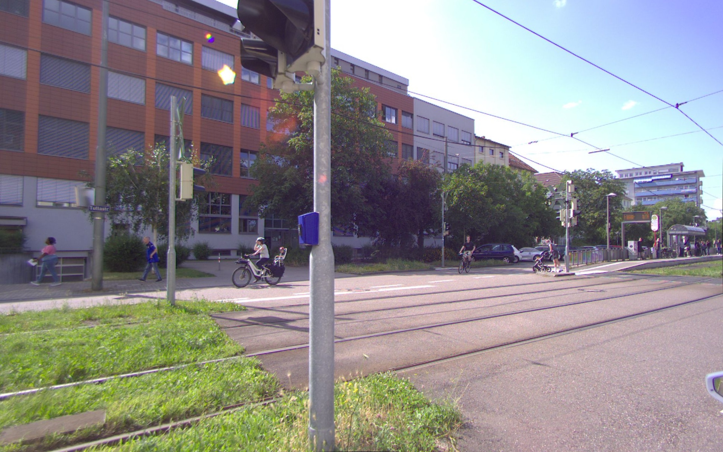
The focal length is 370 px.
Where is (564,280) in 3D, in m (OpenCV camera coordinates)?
(7.21, 1.80, 13.37)

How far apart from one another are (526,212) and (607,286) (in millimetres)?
34002

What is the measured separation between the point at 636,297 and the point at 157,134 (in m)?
33.7

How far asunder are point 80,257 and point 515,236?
40.4m

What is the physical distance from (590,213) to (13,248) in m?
64.5

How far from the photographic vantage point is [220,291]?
10.7 metres

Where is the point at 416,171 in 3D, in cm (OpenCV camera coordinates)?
(411, -431, 2920)

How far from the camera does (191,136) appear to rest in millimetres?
32479

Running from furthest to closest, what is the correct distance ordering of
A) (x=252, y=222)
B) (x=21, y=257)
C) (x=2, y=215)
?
(x=252, y=222)
(x=2, y=215)
(x=21, y=257)

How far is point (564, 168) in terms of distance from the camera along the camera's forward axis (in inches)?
2288

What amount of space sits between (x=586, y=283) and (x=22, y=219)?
3253 cm

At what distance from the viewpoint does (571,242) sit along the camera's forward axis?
5418 centimetres

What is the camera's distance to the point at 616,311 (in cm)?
738

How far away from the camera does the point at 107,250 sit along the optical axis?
17.8 meters

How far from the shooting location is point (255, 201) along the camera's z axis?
2570 cm

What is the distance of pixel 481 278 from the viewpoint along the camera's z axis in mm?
14387

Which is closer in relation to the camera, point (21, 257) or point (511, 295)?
point (511, 295)

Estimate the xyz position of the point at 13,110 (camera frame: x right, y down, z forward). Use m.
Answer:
(-23.98, -7.79, 25.35)

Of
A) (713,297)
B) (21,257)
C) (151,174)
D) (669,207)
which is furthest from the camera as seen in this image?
(669,207)

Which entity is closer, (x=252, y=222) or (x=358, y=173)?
(x=358, y=173)

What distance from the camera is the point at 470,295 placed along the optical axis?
972cm

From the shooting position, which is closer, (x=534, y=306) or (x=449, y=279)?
(x=534, y=306)

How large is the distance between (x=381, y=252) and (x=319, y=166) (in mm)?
28657
